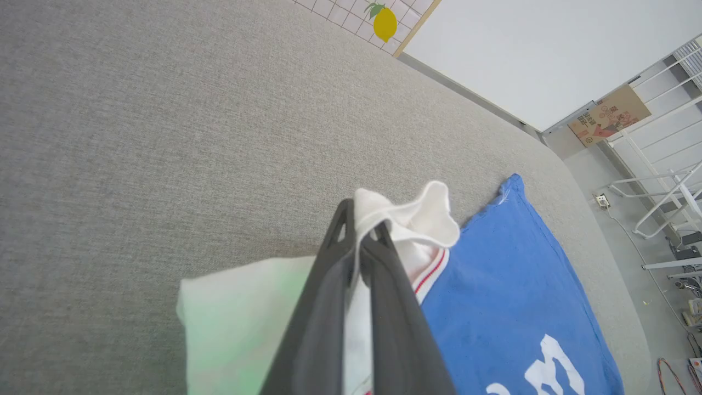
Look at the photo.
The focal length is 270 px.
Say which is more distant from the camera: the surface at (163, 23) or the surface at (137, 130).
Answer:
the surface at (163, 23)
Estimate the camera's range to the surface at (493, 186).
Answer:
around 34.4cm
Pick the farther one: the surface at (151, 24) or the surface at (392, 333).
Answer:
the surface at (151, 24)
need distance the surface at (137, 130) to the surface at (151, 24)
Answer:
around 9.6cm
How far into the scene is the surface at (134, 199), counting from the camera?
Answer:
around 13.9cm
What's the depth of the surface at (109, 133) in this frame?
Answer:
around 14.7cm
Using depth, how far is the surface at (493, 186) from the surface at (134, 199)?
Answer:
around 36.1cm
